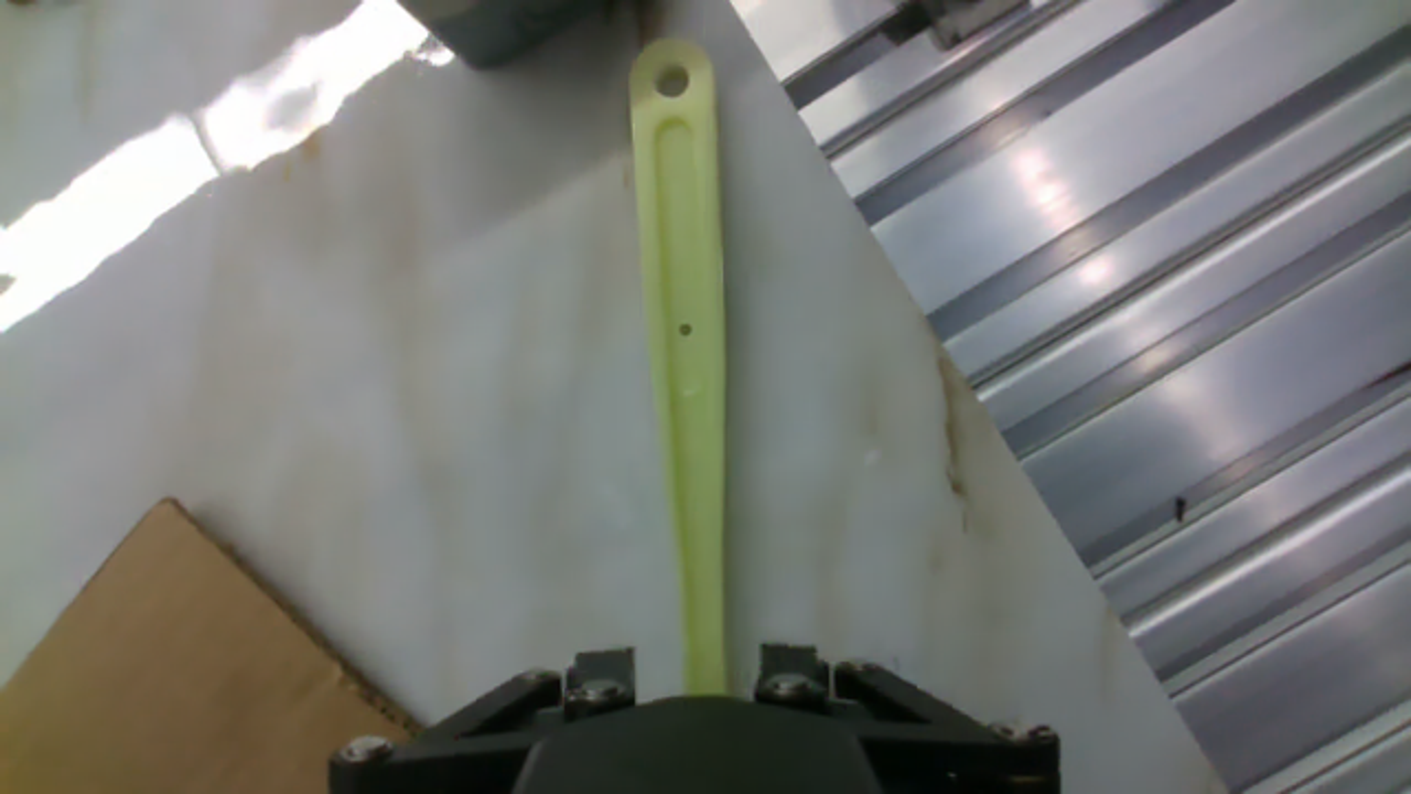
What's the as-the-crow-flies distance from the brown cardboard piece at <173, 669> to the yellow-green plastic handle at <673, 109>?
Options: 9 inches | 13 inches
9 inches
